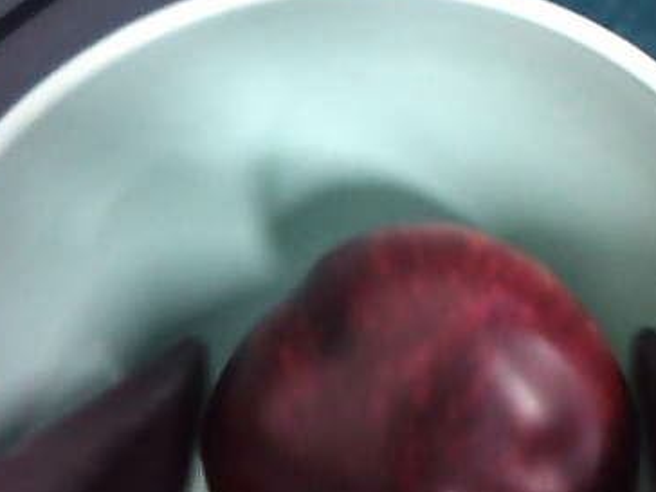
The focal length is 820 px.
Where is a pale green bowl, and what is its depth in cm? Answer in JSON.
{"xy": [373, 87], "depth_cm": 14.2}
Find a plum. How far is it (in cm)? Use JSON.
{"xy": [419, 420], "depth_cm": 9.1}
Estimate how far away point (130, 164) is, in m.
0.130
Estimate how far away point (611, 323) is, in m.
0.141
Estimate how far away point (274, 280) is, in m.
0.159
